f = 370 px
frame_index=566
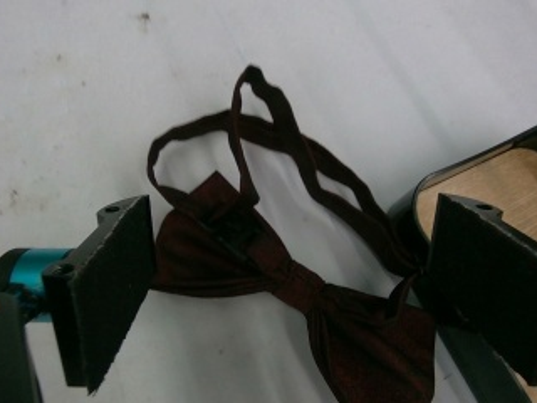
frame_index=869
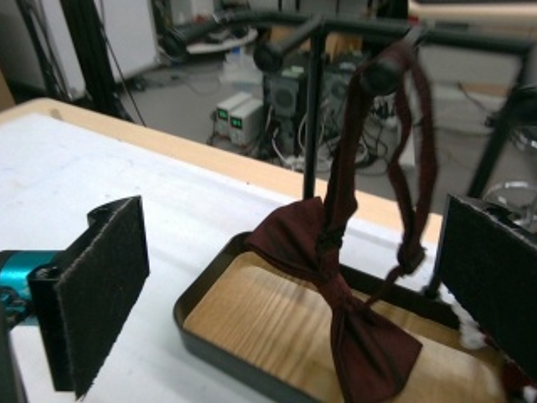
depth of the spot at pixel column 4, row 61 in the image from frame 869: 194.3 centimetres
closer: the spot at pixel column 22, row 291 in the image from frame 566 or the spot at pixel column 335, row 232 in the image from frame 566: The spot at pixel column 22, row 291 in the image from frame 566
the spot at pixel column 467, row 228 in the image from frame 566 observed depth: 9.0 centimetres
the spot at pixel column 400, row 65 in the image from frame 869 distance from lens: 12.4 centimetres
